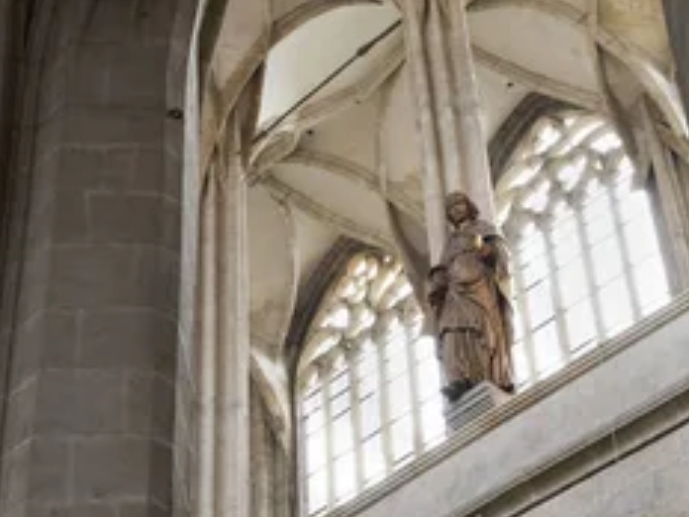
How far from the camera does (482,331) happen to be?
11916mm

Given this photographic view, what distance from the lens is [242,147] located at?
1613 centimetres

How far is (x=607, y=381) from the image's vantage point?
10.1 m

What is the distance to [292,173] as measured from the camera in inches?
695

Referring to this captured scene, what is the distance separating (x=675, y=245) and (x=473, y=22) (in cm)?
321

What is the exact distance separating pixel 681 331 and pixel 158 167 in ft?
12.1

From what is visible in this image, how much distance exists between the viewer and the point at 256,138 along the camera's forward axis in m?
16.5

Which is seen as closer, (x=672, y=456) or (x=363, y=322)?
(x=672, y=456)

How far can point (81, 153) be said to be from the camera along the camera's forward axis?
7.26 meters

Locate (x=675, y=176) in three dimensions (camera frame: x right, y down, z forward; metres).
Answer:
(2.64, -0.65, 14.90)

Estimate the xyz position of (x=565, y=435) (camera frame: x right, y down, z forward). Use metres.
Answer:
(1.20, 0.96, 10.18)

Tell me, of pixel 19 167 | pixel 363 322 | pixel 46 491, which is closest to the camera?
pixel 46 491

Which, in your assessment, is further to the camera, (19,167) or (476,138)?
(476,138)

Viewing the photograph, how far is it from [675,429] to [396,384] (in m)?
6.44

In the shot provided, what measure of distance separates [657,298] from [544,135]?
111 inches

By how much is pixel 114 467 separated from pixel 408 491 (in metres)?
4.90

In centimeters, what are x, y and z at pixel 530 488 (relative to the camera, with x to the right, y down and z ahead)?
(101, 125, 1014)

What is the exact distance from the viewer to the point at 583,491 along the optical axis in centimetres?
990

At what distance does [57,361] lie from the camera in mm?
6508

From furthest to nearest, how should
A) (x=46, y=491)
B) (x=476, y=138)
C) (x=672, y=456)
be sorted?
(x=476, y=138) > (x=672, y=456) > (x=46, y=491)

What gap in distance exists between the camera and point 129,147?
24.0 feet

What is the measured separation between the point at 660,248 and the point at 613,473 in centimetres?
496

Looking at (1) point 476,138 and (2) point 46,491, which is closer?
(2) point 46,491
